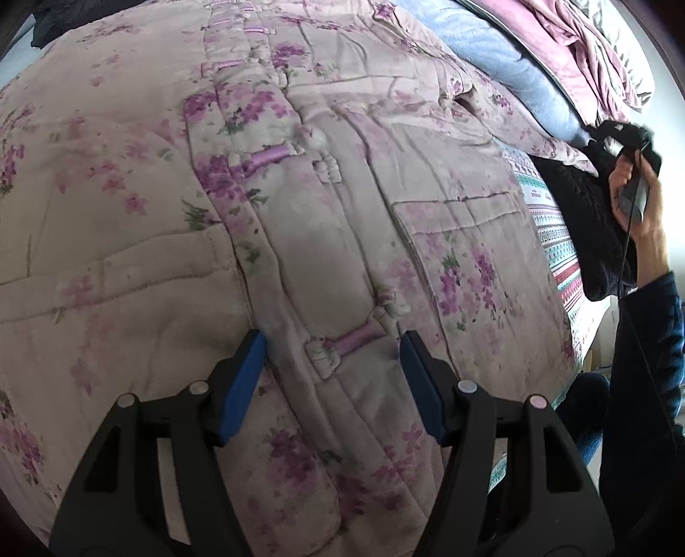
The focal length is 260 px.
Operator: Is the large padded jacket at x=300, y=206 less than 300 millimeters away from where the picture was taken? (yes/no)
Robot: yes
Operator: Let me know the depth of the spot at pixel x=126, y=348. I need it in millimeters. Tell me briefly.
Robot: Roughly 84 millimeters from the viewpoint.
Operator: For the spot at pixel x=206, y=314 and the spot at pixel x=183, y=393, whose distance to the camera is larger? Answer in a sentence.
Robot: The more distant is the spot at pixel x=206, y=314.
